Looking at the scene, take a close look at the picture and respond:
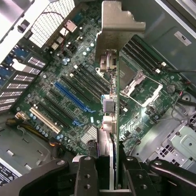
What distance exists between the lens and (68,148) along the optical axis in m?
0.380

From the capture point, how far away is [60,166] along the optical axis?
0.096m

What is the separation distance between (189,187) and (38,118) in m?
0.346

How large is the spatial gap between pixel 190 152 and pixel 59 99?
0.977 feet

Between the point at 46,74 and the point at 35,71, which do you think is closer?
the point at 35,71

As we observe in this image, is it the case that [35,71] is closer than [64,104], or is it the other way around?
[35,71]

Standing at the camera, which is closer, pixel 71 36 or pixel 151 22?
pixel 151 22

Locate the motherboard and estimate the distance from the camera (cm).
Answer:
(68, 74), 37.5 cm

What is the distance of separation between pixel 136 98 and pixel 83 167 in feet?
1.007

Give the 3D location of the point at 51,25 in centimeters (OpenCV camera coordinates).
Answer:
(-8.7, -13.9, 30.5)

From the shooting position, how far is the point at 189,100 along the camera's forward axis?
40.4 cm

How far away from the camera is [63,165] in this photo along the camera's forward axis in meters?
0.097

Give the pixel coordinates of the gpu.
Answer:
(115, 118)

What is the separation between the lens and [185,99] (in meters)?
0.400

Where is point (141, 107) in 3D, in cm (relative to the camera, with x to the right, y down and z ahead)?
(10.2, 2.2, 38.3)

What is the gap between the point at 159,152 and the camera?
1.307 ft

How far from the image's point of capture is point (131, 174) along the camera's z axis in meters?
0.086

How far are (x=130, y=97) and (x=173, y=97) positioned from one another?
4.45 inches

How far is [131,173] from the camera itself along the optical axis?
0.287 ft

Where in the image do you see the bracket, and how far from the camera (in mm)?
(118,24), 90 mm
